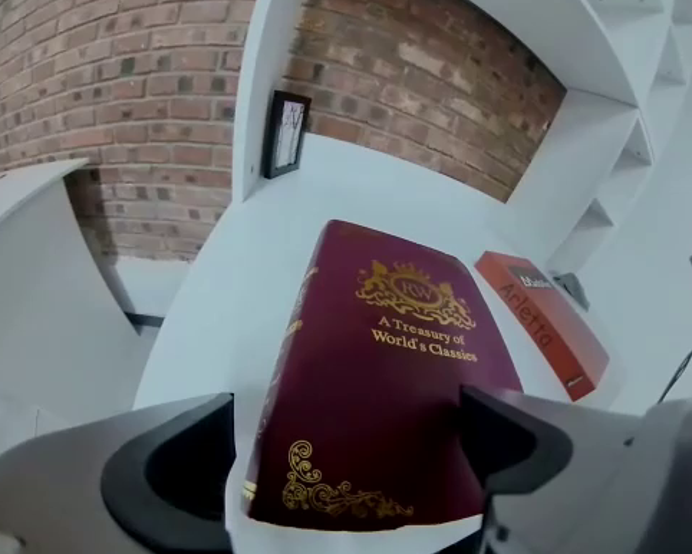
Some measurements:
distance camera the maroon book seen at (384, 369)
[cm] 8.9 centimeters.
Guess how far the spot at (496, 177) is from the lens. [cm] 61.2 centimeters.
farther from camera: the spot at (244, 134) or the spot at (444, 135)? The spot at (444, 135).
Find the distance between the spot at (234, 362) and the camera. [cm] 13.5 centimeters.
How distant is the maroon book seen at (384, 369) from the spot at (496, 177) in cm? 80.8 centimeters.
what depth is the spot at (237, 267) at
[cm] 20.0 centimeters.
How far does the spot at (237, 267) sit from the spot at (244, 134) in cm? 16.9 centimeters.
